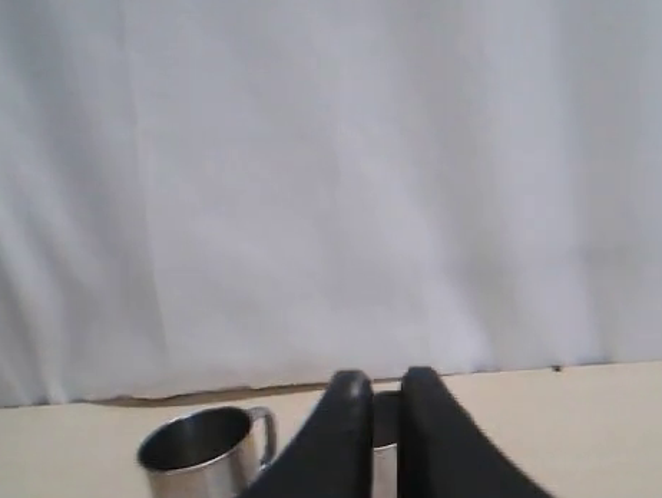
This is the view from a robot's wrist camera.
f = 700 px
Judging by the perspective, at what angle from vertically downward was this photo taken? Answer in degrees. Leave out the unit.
76
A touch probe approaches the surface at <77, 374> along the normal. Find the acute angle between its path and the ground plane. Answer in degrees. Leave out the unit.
1
